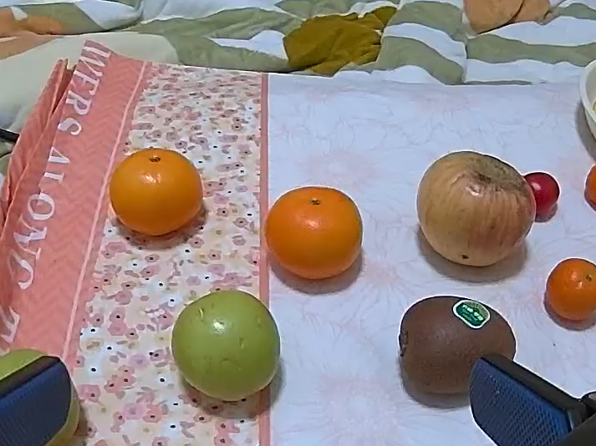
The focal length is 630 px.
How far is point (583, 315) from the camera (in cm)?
33.3
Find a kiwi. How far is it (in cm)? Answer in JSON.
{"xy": [445, 332], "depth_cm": 29.9}
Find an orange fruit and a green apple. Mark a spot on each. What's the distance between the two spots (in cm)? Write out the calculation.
Orange fruit: at (311, 230), depth ≈ 35.2 cm
Green apple: at (227, 344), depth ≈ 29.0 cm
Offset in the image plane ≈ 6.8 cm
Depth offset = 35.2 - 29.0 = 6.2 cm
Straight-line distance = √(offset in the image plane² + depth offset²) = √(6.8² + 6.2²) = 9.2 cm
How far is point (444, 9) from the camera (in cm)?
92.3
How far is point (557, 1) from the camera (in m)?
1.032
